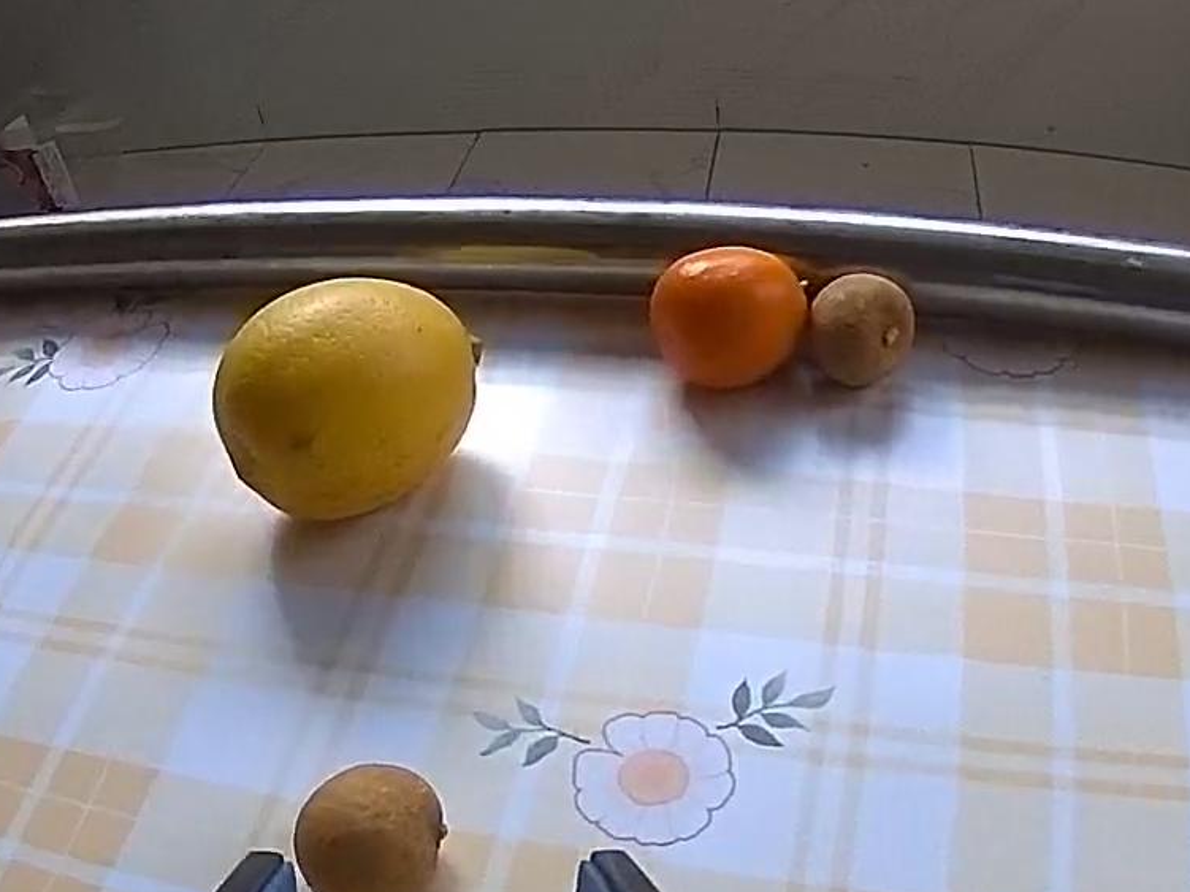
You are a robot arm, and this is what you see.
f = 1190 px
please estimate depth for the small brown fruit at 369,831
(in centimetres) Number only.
20.5

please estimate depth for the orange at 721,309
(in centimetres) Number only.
27.4

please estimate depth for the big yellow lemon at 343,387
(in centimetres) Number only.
25.3

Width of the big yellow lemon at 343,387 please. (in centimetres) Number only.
6.1

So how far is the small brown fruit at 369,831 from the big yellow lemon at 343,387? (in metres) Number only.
0.099

